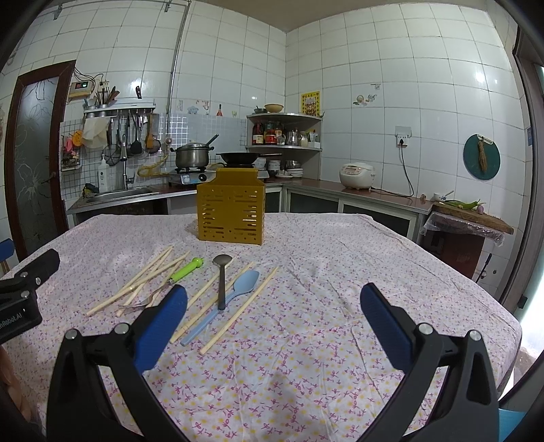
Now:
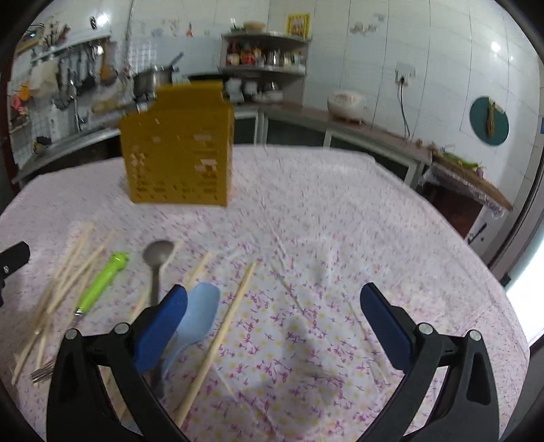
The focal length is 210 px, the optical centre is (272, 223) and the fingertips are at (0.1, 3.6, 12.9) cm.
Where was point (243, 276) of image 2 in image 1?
[271, 271]
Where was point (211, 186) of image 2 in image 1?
[252, 231]
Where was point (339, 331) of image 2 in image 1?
[323, 293]
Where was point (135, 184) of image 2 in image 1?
[202, 227]
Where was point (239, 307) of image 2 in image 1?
[268, 282]
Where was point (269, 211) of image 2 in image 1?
[287, 247]
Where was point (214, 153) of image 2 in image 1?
[255, 211]
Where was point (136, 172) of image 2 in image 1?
[204, 219]
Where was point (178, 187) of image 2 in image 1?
[232, 231]
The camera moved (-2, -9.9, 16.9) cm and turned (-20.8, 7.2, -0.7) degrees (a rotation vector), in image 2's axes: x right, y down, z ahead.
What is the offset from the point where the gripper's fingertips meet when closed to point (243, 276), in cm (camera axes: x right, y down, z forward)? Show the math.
Match in image 1: (271, 271)
Lens distortion: small
Without the rotation = (271, 271) rotated by (20.8, -7.2, 0.7) degrees = (244, 194)
Parallax in y = 194 - 276 = -82 px
Pixels from centre = 194 - 223 = -29 px
Depth = (focal length * move down - pixels from centre * move ahead) / parallax = (210 * (-9.9) - (-29) * 16.9) / (-82) = (-2079 - (-490.1)) / (-82) = -1588.9 / (-82) = 19.4 cm
Right of the camera ≈ -2.8 cm
Down from the camera ≈ 5.1 cm
Offset = (right, down, depth) - fingertips = (-2.8, 5.1, 19.4) - (0.1, 3.6, 12.9) = (-2.9, 1.5, 6.5) cm
Is that point where the fingertips would close? no
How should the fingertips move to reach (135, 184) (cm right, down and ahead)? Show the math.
Match in image 1: (202, 227)
Lens distortion: too large to triangulate
Depth ≈ 25.0 cm
Right of the camera ≈ -19.7 cm
Down from the camera ≈ -5.6 cm
Offset = (right, down, depth) - fingertips = (-19.7, -5.6, 25.0) - (0.1, 3.6, 12.9) = (-19.8, -9.2, 12.1) cm
Is that point where the fingertips would close? no
